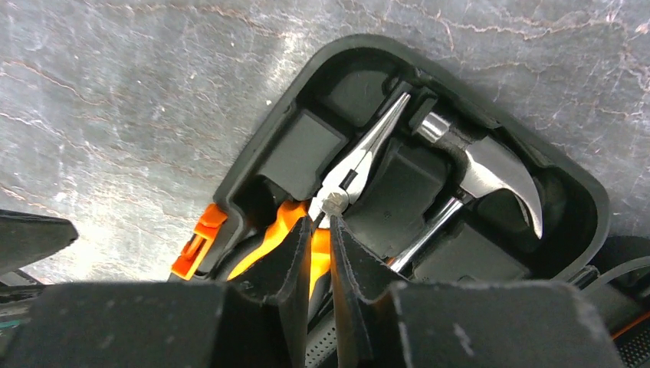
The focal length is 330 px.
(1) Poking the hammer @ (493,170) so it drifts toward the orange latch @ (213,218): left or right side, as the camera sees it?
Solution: Right
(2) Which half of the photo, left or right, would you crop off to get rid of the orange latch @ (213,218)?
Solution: Left
